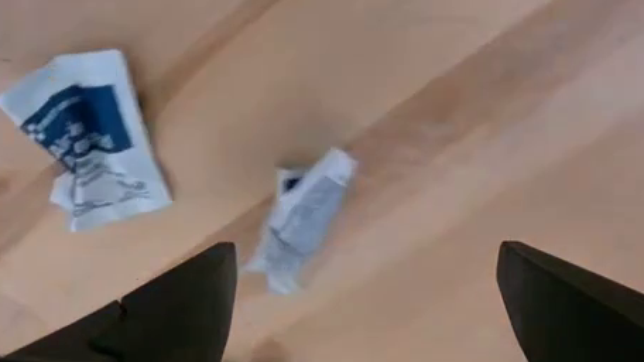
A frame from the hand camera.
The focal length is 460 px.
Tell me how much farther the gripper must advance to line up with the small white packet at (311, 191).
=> 2.8 cm
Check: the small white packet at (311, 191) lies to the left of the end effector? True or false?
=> true
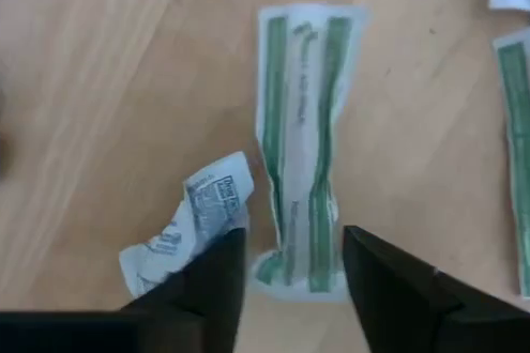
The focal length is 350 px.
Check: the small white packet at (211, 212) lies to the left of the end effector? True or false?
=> true
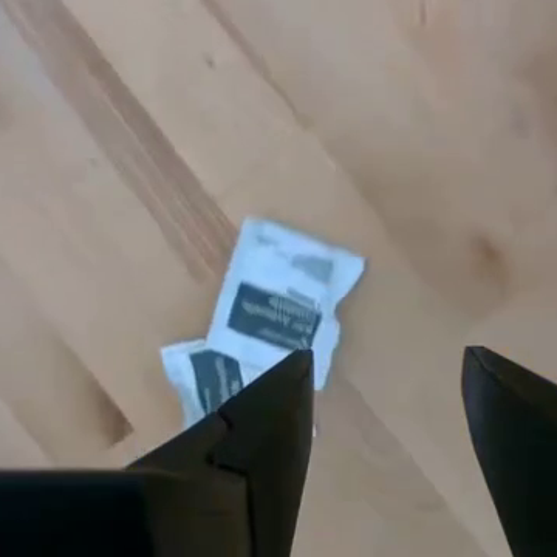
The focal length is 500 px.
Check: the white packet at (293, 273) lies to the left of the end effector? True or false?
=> true
